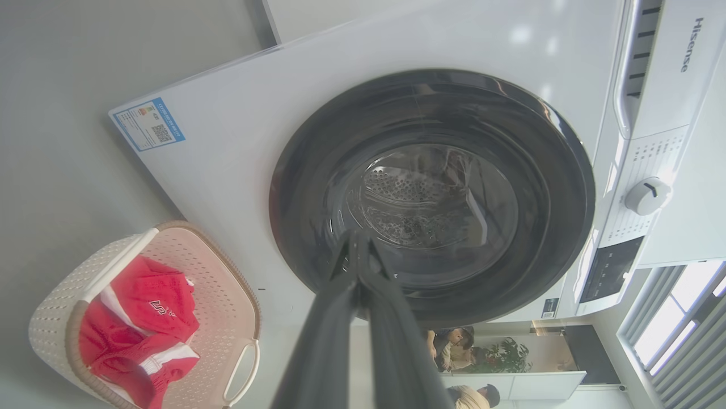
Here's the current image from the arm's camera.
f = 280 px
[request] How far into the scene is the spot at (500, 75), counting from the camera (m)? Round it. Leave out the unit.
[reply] 0.31
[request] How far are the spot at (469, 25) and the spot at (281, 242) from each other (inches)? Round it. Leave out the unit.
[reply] 16
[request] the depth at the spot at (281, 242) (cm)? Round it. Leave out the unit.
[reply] 47
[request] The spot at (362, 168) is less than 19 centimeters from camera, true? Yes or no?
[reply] no
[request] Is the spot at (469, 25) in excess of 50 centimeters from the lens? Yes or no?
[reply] no
